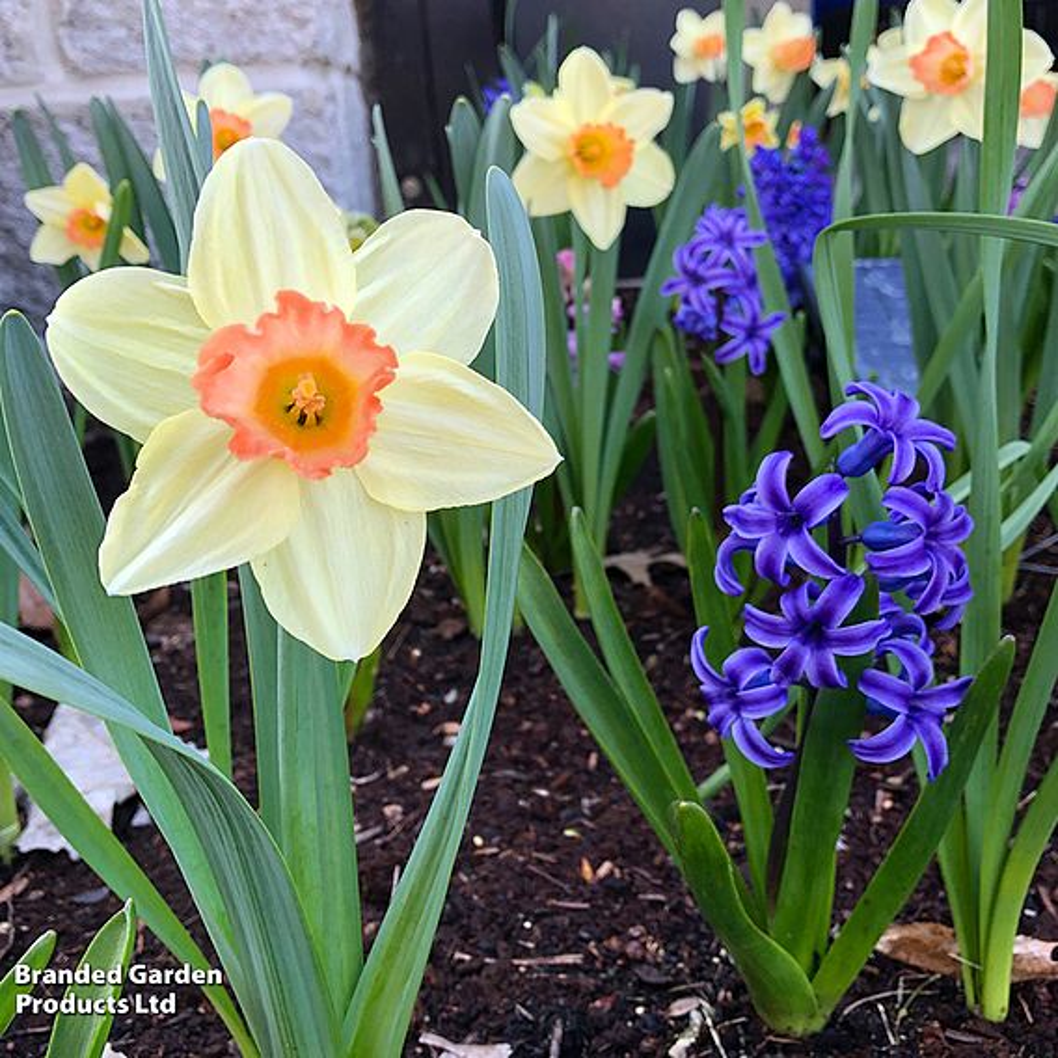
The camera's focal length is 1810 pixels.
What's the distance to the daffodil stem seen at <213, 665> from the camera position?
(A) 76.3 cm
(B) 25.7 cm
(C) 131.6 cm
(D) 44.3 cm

(D)

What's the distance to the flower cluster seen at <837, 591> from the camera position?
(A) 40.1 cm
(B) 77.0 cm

(A)

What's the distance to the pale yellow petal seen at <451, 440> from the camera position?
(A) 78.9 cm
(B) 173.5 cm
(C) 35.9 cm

(C)

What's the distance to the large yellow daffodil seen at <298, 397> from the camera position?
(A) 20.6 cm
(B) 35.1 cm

(B)

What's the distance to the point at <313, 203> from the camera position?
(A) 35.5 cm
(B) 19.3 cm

(A)

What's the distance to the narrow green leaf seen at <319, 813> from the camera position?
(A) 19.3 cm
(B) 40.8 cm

(B)

